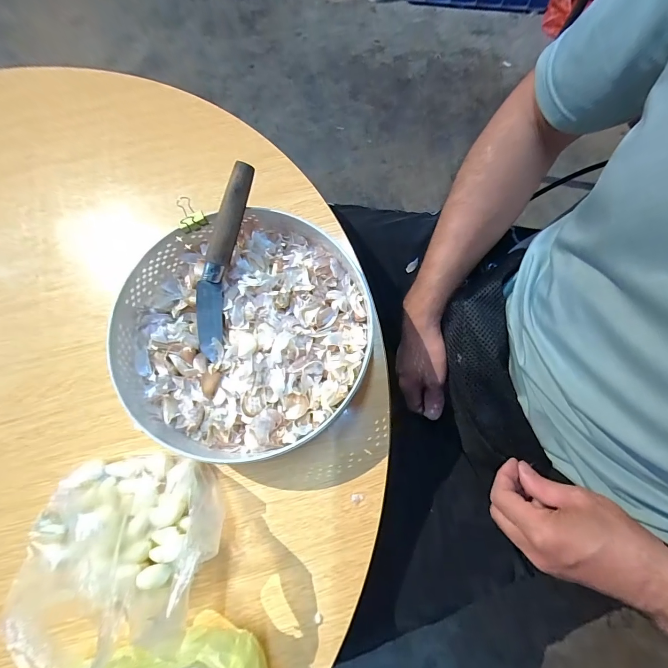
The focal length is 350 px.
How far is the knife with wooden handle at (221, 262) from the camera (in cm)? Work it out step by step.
Edges: (238, 161), (202, 354)
Real span ≈ 18.7 cm
Span in pixels = √((238 − 202)² + (354 − 161)²) = 196 px
Distance = focal length × real span / span in pixels = 350 × 18.7 / 196 = 33.4 cm
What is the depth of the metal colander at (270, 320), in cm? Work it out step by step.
Edges: (107, 335), (373, 335)
Real span ≈ 26.1 cm
Span in pixels = 373 − 107 = 266 px
Distance = focal length × real span / span in pixels = 350 × 26.1 / 266 = 34.3 cm
